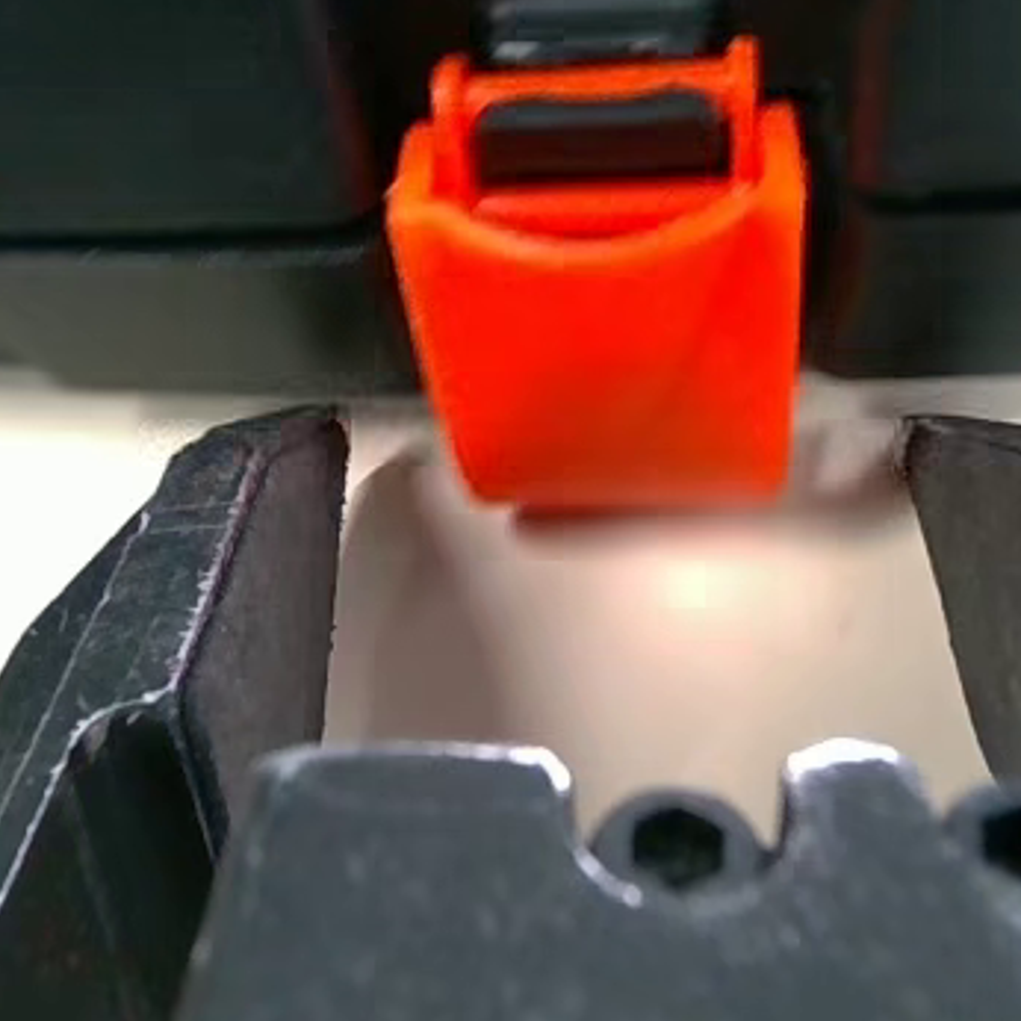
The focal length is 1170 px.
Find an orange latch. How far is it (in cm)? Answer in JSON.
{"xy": [600, 320], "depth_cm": 8.1}
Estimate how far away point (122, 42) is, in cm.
7.2
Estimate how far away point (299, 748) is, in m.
0.080
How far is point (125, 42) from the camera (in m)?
0.072
